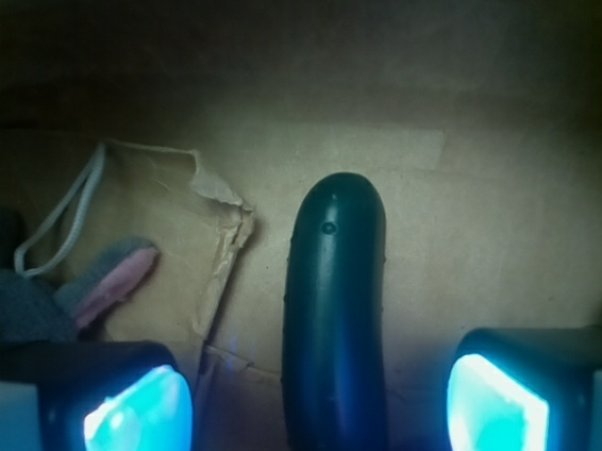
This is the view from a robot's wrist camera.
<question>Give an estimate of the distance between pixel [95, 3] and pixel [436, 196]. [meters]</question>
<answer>0.096 meters.</answer>
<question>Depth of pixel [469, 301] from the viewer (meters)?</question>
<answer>0.089 meters.</answer>
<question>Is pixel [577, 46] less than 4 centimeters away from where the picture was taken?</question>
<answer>Nope.</answer>
